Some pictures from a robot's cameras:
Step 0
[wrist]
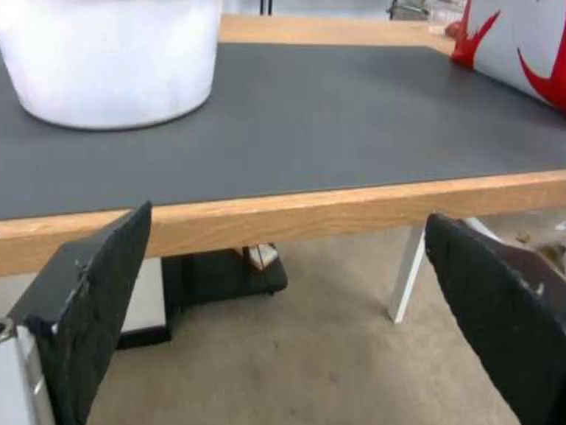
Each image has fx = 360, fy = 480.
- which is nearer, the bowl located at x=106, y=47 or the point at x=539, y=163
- the bowl located at x=106, y=47
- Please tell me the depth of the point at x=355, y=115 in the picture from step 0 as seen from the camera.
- 388 millimetres
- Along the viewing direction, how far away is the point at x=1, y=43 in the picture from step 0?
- 276 millimetres
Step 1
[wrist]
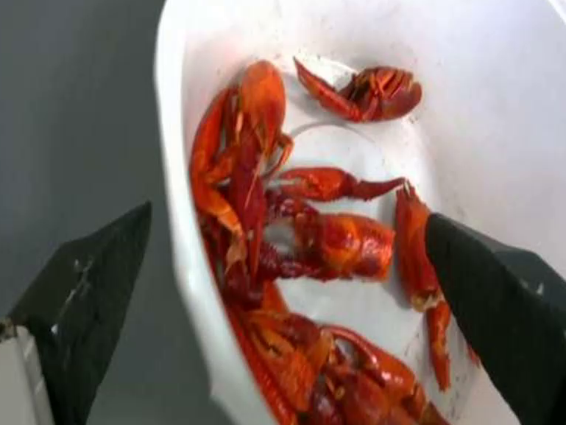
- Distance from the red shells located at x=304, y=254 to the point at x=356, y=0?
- 114 millimetres
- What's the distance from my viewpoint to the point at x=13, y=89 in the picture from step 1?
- 173 millimetres
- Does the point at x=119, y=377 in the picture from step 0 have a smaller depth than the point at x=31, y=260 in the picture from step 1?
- no
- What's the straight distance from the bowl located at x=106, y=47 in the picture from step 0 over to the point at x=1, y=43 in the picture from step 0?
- 95 millimetres
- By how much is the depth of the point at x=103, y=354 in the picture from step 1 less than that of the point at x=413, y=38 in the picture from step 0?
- 665 millimetres
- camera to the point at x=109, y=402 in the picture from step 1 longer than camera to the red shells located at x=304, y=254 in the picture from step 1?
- no
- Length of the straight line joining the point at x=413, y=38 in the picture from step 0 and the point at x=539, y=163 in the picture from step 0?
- 478 millimetres
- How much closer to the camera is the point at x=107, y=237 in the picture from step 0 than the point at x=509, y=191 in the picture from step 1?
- 114 millimetres
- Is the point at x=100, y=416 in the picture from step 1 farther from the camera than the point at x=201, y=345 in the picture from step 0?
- no
